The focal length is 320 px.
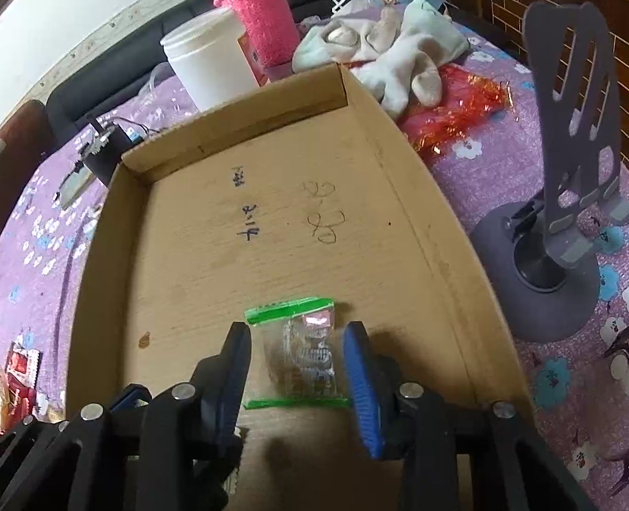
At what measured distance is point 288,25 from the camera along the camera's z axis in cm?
30.8

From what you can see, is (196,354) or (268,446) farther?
(196,354)

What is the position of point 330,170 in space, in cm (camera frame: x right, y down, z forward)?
(1.1, -5.4, 19.7)

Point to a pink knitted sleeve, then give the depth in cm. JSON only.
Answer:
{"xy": [257, 6], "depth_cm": 26.9}

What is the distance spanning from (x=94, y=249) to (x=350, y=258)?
17.3 cm

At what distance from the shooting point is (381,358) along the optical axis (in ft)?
0.317

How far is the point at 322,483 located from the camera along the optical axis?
10.7 cm

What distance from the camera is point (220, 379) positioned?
83 mm

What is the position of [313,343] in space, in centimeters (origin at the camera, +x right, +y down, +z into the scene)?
(0.0, 3.8, 13.2)

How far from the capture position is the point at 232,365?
0.092 metres

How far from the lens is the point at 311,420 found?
0.123 m

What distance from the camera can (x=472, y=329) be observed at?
0.112 meters

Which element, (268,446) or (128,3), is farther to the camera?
(128,3)

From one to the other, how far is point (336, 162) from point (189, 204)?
0.112 m

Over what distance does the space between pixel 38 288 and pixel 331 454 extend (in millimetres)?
342

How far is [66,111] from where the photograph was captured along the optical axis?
107.9 cm

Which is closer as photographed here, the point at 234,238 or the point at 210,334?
the point at 210,334

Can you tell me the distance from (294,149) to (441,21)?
188mm
